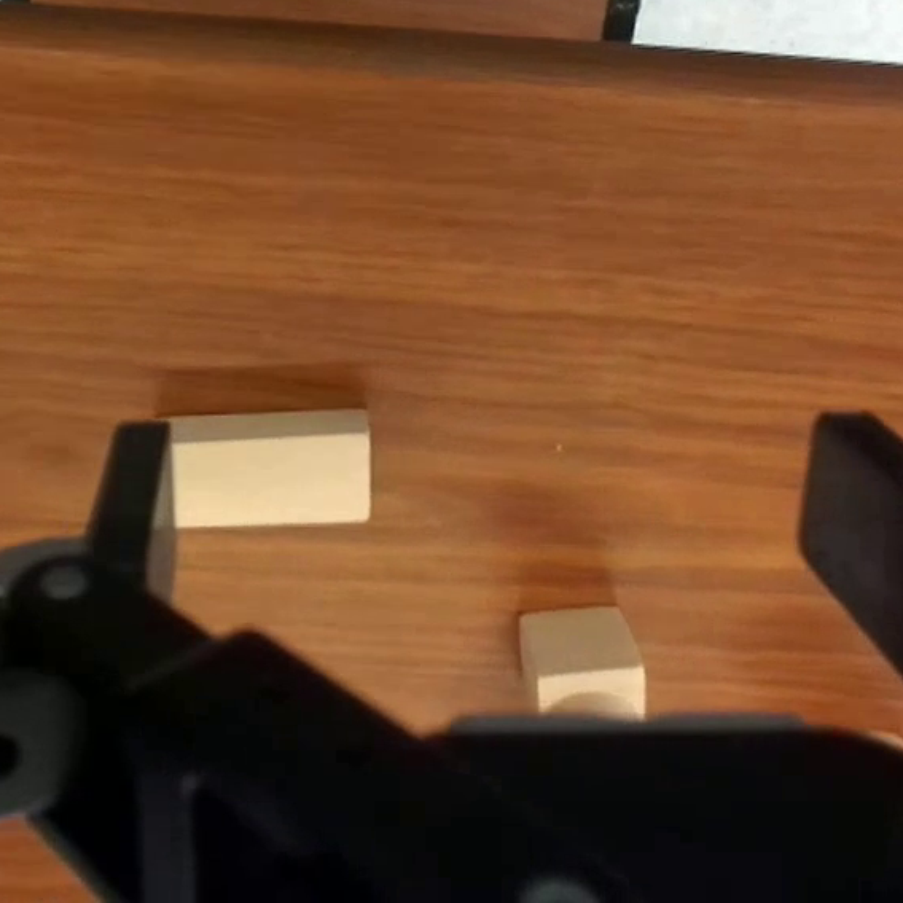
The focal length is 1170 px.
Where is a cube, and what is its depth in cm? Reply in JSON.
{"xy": [583, 655], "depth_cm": 34.2}
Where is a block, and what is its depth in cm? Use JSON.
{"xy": [269, 470], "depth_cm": 32.7}
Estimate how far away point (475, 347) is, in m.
0.32
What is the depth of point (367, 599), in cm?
36.1
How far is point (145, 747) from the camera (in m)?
0.09
